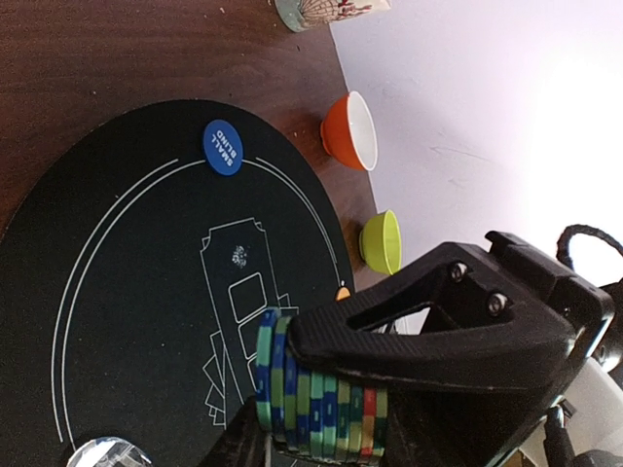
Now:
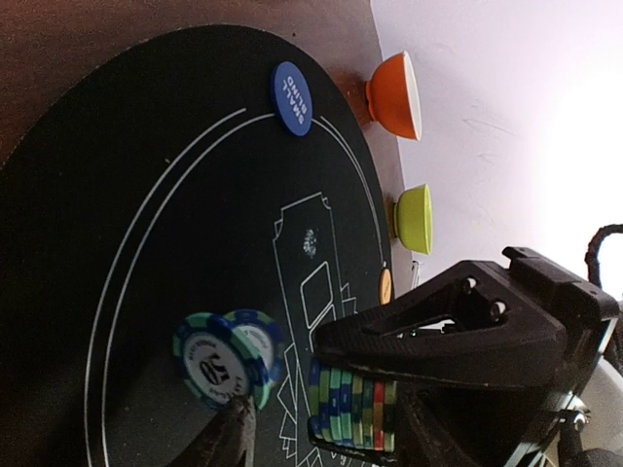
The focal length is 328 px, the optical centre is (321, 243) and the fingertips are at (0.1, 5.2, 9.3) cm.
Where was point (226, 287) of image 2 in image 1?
[157, 280]
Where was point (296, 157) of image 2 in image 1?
[225, 190]
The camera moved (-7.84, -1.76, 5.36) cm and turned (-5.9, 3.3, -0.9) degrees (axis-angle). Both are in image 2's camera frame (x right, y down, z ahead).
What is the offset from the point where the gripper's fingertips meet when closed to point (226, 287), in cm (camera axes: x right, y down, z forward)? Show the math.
Same point in image 1: (157, 280)
Lens distortion: too large to triangulate
Estimated depth: about 13.9 cm
Right of the camera: about -4.2 cm
Down from the camera: about 1.9 cm
From the fingertips = (right, down, depth) - fingertips = (-4.2, 1.9, 13.9) - (0.1, 5.2, 9.3) = (-4.3, -3.3, 4.6) cm
Between the fingers? no
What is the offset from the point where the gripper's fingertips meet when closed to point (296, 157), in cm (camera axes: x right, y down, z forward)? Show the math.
Same point in image 1: (225, 190)
Lens distortion: small
With the camera's turn undone = (225, 190) rotated by (5.9, -3.3, 0.9) degrees = (203, 152)
Parallax in x = 203 - 296 = -93 px
Pixels from centre = 203 - 321 = -118 px
Depth = (focal length * move right - pixels from centre * move ahead) / parallax = (328 * (-7.84) - (-118) * 5.36) / (-93) = (-2571.52 - (-632.48)) / (-93) = -1939.04 / (-93) = 20.8 cm
Right of the camera = (x - centre x) * depth / focal length = (296 - 321) * 20.8 / 328 = -1.6 cm
Down from the camera = (y - centre y) * depth / focal length = (157 - 243) * 20.8 / 328 = -5.5 cm
From the fingertips = (right, down, depth) - fingertips = (-1.6, -5.5, 20.8) - (0.1, 5.2, 9.3) = (-1.7, -10.7, 11.5) cm
Between the fingers? no
